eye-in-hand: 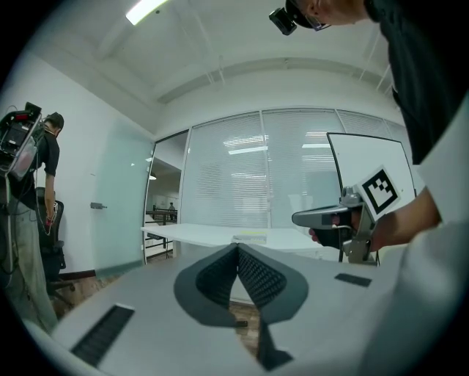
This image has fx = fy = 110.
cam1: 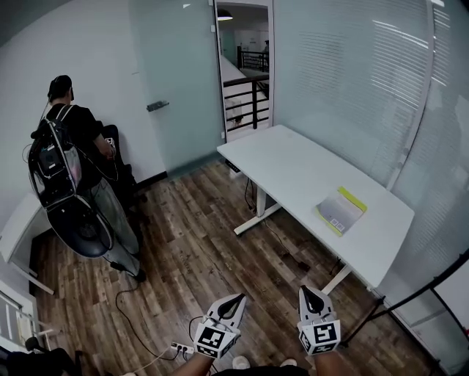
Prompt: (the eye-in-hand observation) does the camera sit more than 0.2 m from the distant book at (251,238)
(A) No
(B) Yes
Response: (B) Yes

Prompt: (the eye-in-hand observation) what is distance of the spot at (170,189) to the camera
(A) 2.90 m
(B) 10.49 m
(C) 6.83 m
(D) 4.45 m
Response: (A) 2.90 m

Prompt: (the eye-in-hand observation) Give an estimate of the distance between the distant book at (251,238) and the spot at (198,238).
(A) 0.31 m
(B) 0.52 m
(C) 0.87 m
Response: (A) 0.31 m

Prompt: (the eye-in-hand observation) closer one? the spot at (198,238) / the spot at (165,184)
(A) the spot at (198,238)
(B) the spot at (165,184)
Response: (A) the spot at (198,238)

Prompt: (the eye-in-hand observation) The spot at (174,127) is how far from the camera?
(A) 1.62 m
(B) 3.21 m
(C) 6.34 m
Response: (A) 1.62 m

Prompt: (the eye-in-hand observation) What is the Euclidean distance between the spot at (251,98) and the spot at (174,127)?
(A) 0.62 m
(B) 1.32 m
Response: (B) 1.32 m

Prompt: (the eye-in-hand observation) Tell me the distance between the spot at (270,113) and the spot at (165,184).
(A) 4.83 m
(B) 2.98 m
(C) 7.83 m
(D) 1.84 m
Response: (B) 2.98 m

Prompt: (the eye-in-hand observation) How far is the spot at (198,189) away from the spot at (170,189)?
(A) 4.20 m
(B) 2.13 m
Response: (B) 2.13 m

